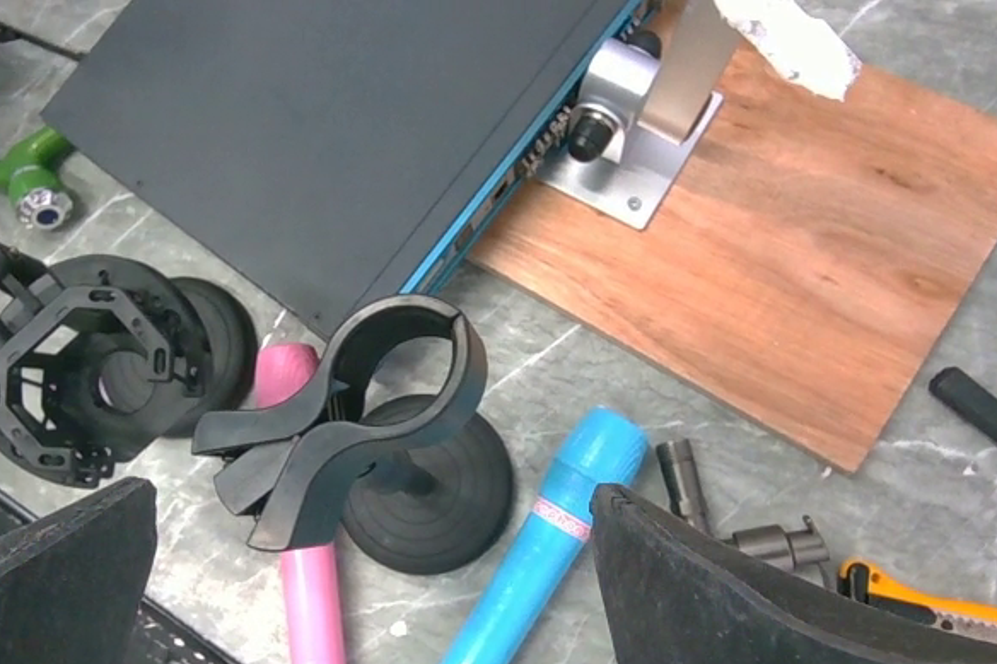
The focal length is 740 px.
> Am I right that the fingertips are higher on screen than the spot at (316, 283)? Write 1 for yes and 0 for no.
0.
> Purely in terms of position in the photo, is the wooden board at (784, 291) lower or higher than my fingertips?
The wooden board at (784, 291) is higher in the photo.
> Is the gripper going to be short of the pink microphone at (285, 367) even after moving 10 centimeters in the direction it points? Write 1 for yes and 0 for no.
1
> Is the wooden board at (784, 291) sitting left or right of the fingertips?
Should be right.
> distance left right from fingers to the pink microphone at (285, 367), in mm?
Maybe 62 millimeters left.
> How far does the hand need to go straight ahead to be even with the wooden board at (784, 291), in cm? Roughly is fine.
Estimated 24 centimeters.
